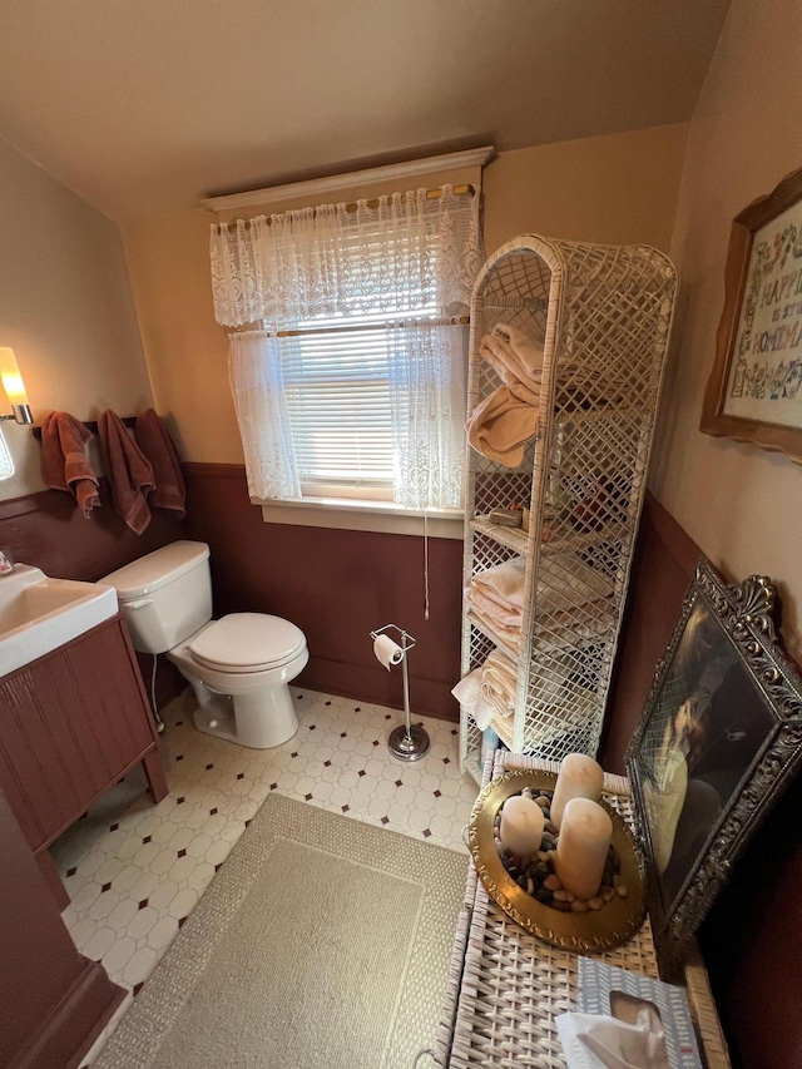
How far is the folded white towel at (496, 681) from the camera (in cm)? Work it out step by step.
Opposite edges: (500, 652), (496, 708)
True size ≈ 17.3 cm
Size in pixels = sqrt((500 - 496)^2 + (708 - 652)^2) = 56 px
Focal length ≈ 440 px
Distance = focal length * true size / size in pixels = 440 * 17.3 / 56 = 135.9 cm
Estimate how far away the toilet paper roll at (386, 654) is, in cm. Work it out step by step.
Opposite edges: (375, 636), (399, 663)
True size ≈ 13.4 cm
Size in pixels = sqrt((399 - 375)^2 + (663 - 636)^2) = 36 px
Distance = focal length * true size / size in pixels = 440 * 13.4 / 36 = 163.8 cm
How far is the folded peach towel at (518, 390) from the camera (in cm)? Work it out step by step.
Opposite edges: (518, 329), (495, 463)
True size ≈ 33.8 cm
Size in pixels = sqrt((518 - 495)^2 + (463 - 329)^2) = 136 px
Distance = focal length * true size / size in pixels = 440 * 33.8 / 136 = 109.4 cm
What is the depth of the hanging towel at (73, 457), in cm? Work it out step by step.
Opposite edges: (70, 414), (83, 515)
True size ≈ 35.8 cm
Size in pixels = sqrt((83 - 70)^2 + (515 - 414)^2) = 102 px
Distance = focal length * true size / size in pixels = 440 * 35.8 / 102 = 154.4 cm
